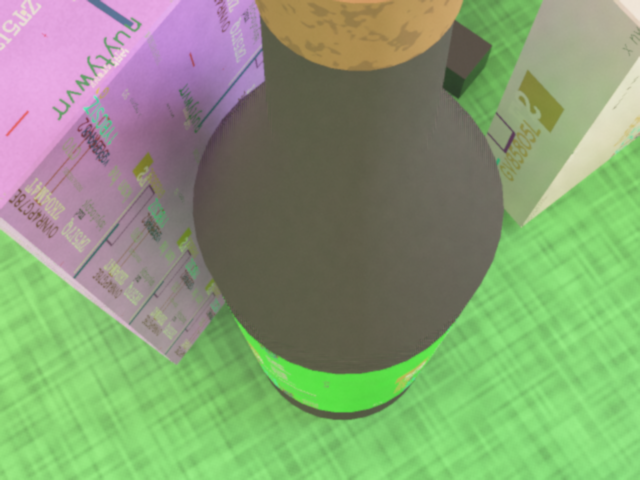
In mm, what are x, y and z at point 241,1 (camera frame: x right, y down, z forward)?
(-20, -60, 224)

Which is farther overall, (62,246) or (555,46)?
(555,46)

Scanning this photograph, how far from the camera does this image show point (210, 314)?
1.282 feet

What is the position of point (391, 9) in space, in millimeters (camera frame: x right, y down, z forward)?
(8, -27, 105)

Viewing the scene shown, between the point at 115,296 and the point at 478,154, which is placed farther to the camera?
the point at 115,296

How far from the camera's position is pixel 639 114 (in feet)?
1.165

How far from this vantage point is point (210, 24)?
0.710 feet

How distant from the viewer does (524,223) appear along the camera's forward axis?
40.4 cm

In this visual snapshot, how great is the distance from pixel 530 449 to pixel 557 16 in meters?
0.193

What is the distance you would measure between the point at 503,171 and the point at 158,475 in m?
0.197

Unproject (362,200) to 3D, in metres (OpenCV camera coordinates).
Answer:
(0.008, -0.007, 0.166)

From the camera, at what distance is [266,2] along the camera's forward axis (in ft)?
0.376

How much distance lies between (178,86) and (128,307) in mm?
95

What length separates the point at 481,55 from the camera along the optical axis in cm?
41.0

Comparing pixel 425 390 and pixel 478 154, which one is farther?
pixel 425 390

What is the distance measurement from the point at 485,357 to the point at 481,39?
5.73 inches

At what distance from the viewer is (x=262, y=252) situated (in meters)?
0.189

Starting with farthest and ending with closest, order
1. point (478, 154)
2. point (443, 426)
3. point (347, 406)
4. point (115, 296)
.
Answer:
point (443, 426) → point (347, 406) → point (115, 296) → point (478, 154)

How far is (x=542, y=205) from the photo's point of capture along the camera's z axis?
0.392 m

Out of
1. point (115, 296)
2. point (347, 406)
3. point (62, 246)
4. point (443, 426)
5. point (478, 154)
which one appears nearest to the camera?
point (478, 154)

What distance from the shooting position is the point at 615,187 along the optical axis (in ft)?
1.357

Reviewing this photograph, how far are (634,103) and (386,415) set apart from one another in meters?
0.165

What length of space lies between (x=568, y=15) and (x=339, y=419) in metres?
0.196
